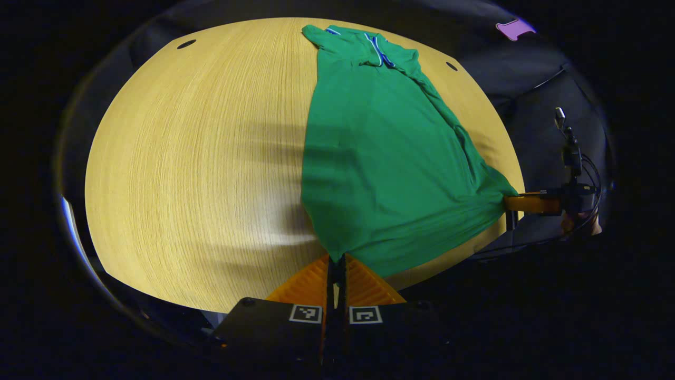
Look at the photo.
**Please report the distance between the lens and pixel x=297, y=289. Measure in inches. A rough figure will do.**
3

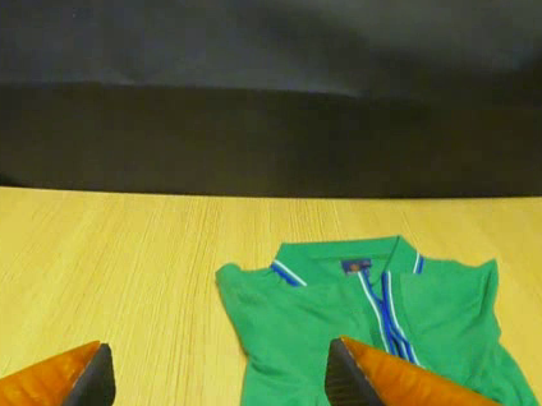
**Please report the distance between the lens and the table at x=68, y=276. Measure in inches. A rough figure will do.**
15

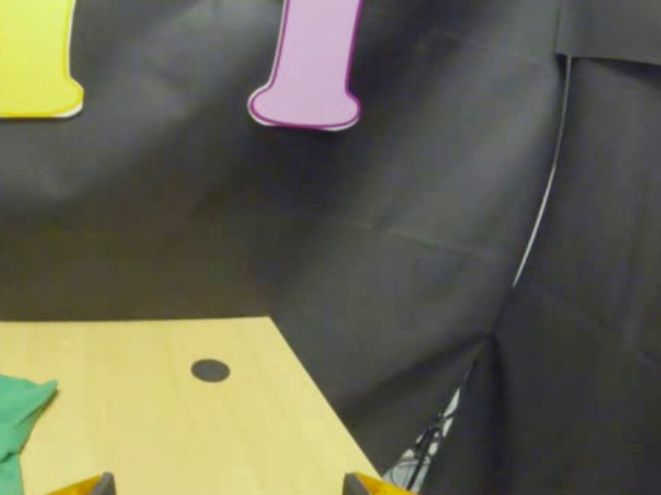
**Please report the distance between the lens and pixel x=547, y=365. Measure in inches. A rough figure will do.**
26

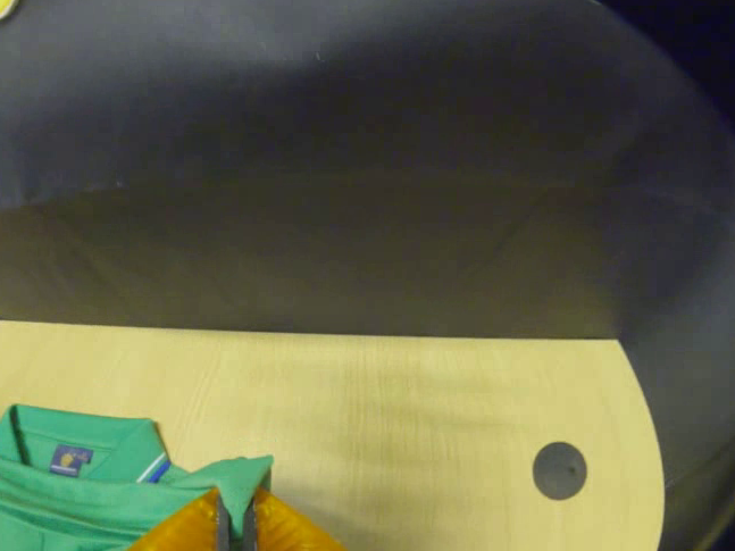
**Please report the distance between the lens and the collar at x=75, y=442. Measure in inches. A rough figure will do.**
7

